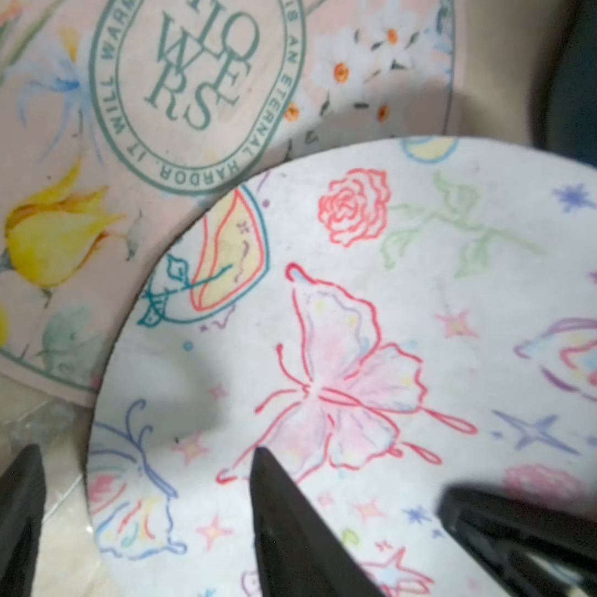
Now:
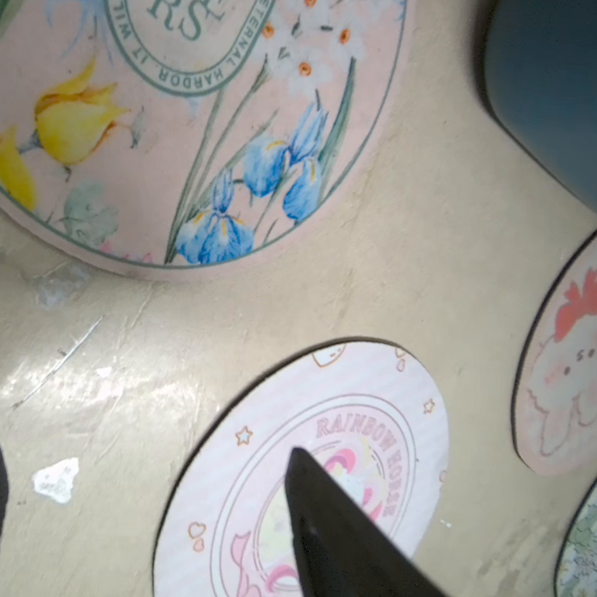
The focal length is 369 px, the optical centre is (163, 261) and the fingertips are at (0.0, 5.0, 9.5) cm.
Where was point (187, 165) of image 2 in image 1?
[195, 276]
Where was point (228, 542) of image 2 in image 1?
out of view
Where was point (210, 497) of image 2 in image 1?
out of view
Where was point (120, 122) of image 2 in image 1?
[113, 231]
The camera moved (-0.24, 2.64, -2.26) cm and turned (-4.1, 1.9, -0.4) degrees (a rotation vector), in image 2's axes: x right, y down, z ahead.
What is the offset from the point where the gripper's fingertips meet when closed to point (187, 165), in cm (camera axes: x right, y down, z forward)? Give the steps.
Match in image 1: (195, 276)
Lens distortion: small, but non-square pixels can throw off triangulation
Depth ≈ 12.4 cm
Right of the camera ≈ 0.8 cm
Down from the camera ≈ -3.0 cm
From the fingertips = (right, down, depth) - fingertips = (0.8, -3.0, 12.4) - (0.0, 5.0, 9.5) = (0.8, -8.0, 2.9) cm
Between the fingers? no
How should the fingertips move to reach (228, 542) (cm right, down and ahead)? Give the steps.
Match in image 1: out of view, so can't triangulate
Depth ≈ 16.7 cm
Right of the camera ≈ 3.0 cm
Down from the camera ≈ 11.9 cm
From the fingertips = (right, down, depth) - fingertips = (3.0, 11.9, 16.7) - (0.0, 5.0, 9.5) = (3.0, 6.9, 7.2) cm
Between the fingers? no
